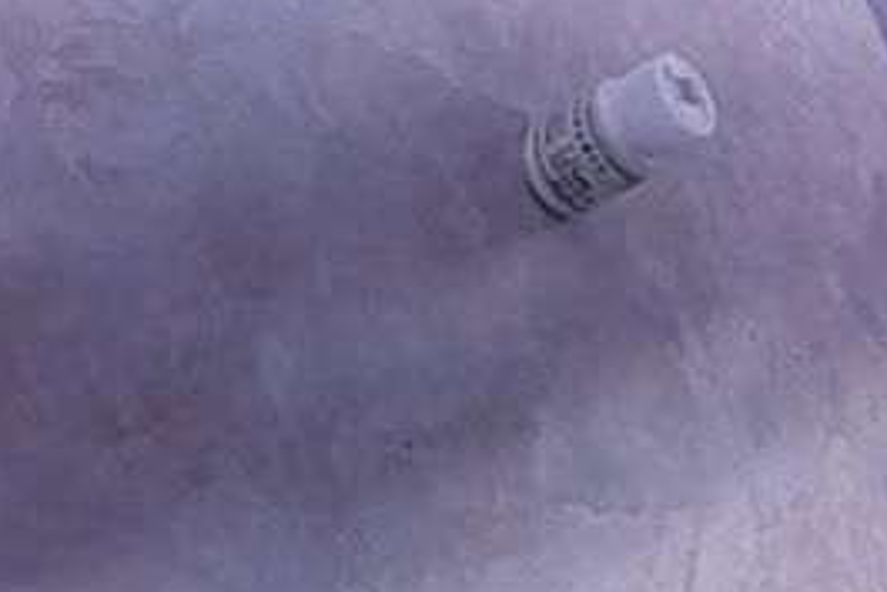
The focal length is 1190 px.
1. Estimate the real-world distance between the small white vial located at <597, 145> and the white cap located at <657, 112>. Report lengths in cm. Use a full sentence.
The distance separating the small white vial located at <597, 145> and the white cap located at <657, 112> is roughly 2.0 centimeters.
